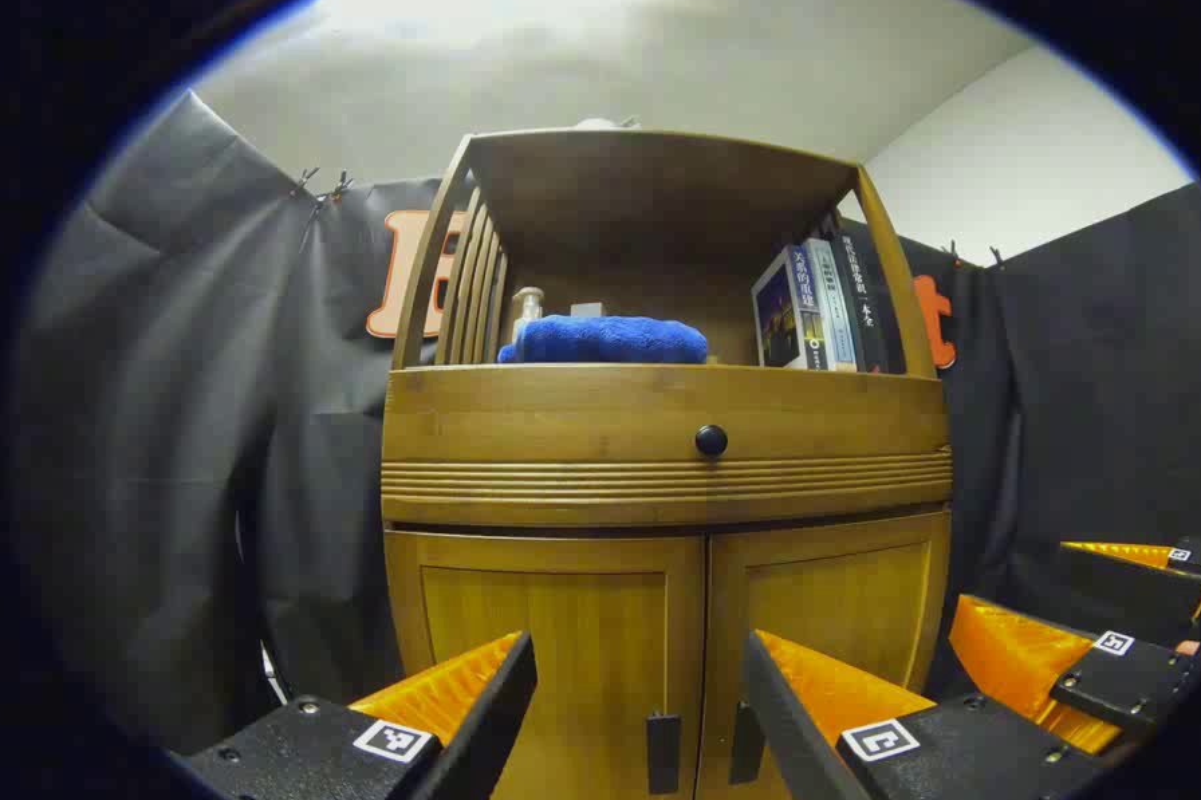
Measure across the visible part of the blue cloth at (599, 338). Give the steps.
Physical size ≈ 17.1 cm
Endpoints: (519, 338), (705, 340)
Apparent size = sqrt((705 - 519)^2 + (340 - 338)^2) = 186 px
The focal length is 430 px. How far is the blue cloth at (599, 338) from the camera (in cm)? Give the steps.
Depth = focal length * physical size / apparent size = 430 * 17.1 / 186 = 39.5 cm
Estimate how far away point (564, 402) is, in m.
0.325
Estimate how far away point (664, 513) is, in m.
0.322
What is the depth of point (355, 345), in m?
0.635
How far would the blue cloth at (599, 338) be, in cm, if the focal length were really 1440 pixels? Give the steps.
Depth = focal length * physical size / apparent size = 1440 * 17.1 / 186 = 132.4 cm
